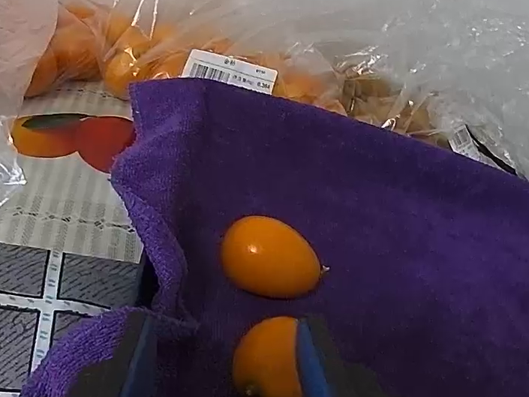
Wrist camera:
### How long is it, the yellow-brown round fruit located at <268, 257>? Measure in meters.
0.042

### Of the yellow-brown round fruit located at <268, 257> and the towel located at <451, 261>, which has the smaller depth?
yellow-brown round fruit

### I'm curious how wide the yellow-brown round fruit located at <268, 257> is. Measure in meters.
0.030

